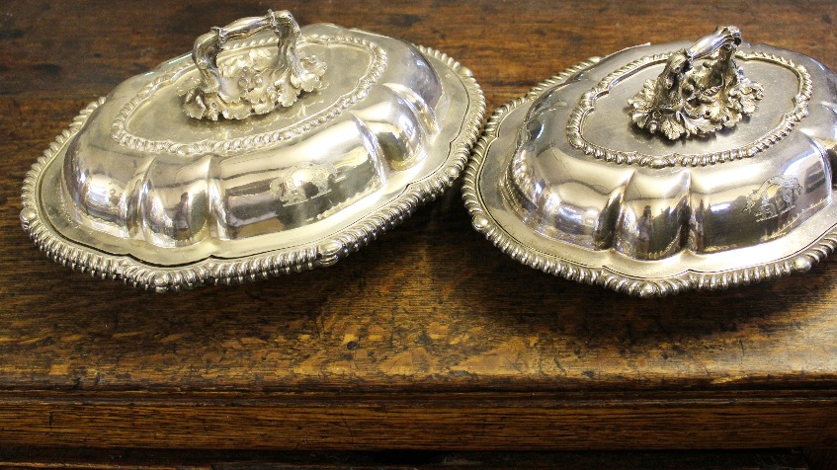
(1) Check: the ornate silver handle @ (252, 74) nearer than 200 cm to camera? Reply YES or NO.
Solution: YES.
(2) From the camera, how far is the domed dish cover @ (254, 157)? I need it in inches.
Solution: 31.0
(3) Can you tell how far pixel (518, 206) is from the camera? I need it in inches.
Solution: 31.4
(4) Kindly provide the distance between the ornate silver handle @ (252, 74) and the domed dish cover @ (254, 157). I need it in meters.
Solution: 0.065
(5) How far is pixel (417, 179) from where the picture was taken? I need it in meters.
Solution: 0.821
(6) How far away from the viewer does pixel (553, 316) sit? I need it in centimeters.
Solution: 79.9
